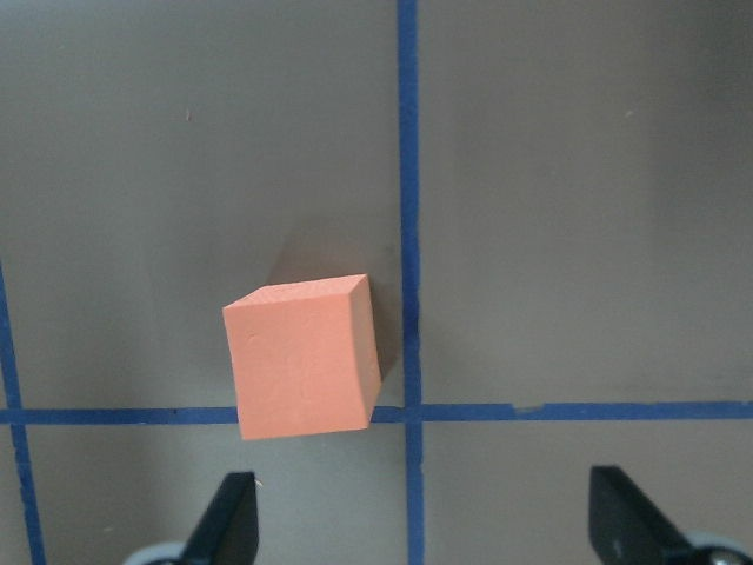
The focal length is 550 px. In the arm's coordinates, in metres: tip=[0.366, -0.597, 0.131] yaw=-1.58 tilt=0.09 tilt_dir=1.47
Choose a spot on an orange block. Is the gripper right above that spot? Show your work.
Orange block: pixel (301, 341)
Going straight down, the gripper lands at: (425, 366)
Gap right in the picture ≈ -0.051 m
Gap up in the picture ≈ 0.027 m
Picture right, in the arm's axes = (cos(yaw), sin(yaw)) = (cos(-1.58), sin(-1.58)) = (-0.009, -1.000)
Picture up, in the arm's axes = (-sin(yaw), cos(yaw)) = (1.000, -0.009)
Move = gap right * picture right + gap up * picture up = -0.051 * (-0.009, -1.000) + 0.027 * (1.000, -0.009) = (0.027, 0.051) m
New position = tip + move = (0.366, -0.597) + (0.027, 0.051) = (0.393, -0.546) m
Length of the move = sqrt(0.027^2 + 0.051^2) = 0.058 m
Lined up (within 0.02 m)? 0.058 >= 0.02, so no
